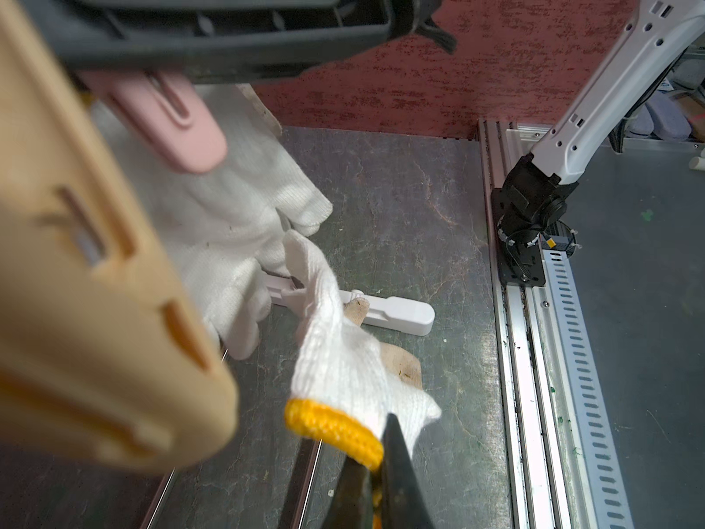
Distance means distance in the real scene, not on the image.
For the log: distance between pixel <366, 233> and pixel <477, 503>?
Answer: roughly 15.7 in
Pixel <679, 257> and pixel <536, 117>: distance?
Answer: I get 15.3 in.
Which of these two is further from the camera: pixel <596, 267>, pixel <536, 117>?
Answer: Pixel <536, 117> is more distant.
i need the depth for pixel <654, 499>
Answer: 12.7 in, roughly.
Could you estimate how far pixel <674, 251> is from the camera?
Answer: It's 18.8 in away.
